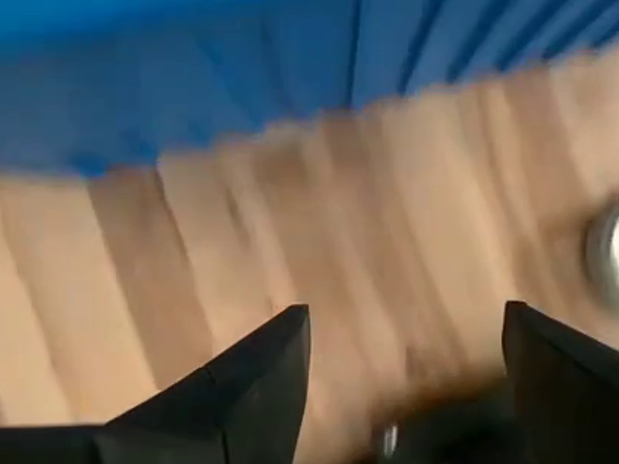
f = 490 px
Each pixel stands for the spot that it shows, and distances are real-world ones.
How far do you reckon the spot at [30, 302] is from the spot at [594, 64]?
381 millimeters.
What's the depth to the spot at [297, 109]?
273 millimeters.
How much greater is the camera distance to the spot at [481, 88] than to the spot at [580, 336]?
220 millimeters.
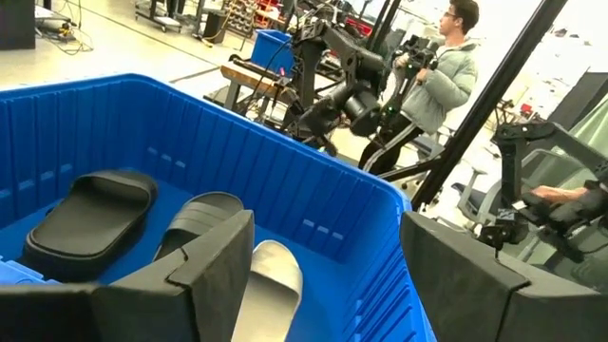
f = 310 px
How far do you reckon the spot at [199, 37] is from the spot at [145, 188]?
5362 millimeters.
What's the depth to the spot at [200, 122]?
575 millimeters.
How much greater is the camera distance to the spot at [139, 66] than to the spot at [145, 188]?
2964 millimeters.
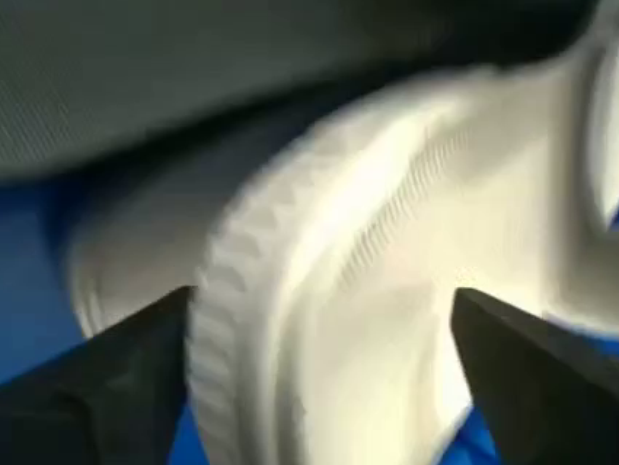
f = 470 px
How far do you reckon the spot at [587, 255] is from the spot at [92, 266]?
196 millimeters.
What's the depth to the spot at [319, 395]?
96 millimeters.
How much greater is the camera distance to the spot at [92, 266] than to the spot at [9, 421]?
111 millimeters.
